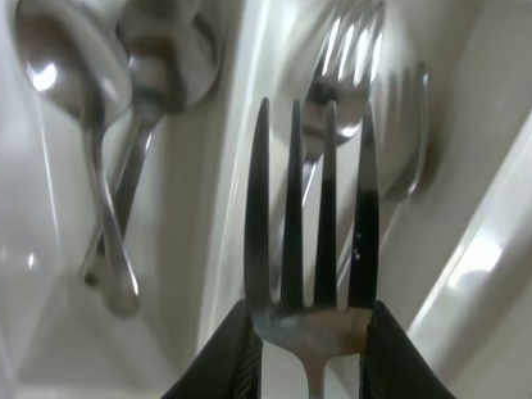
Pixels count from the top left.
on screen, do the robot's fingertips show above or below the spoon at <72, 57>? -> below
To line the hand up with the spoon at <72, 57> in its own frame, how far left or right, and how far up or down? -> 3.5 in to the left and 1.7 in up
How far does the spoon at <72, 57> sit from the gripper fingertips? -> 5.2 in
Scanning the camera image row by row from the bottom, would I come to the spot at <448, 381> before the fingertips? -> yes
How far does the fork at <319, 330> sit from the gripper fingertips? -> 0.2 in
